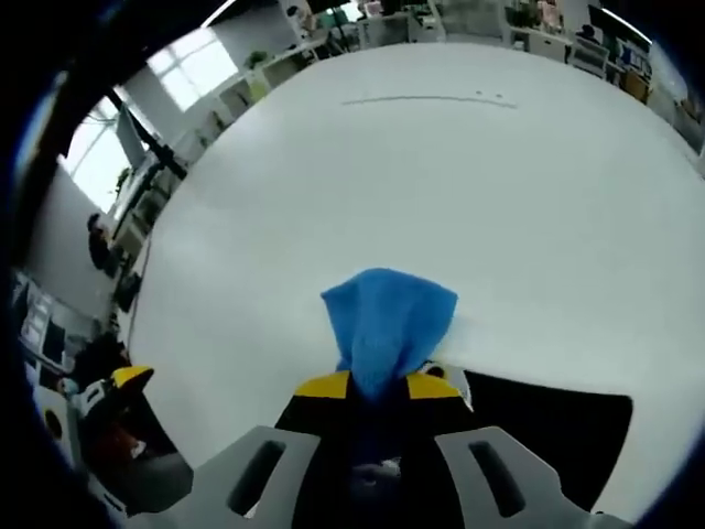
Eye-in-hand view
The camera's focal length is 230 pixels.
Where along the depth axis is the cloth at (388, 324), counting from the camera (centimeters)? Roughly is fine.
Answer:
around 10cm
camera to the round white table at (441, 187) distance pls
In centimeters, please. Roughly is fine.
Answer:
around 19cm
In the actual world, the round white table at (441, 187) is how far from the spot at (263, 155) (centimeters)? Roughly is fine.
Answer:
around 30cm
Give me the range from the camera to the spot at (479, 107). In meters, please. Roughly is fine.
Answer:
around 0.24m
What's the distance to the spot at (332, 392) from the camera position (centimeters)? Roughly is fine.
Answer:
around 8cm
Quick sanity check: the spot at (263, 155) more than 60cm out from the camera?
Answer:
no
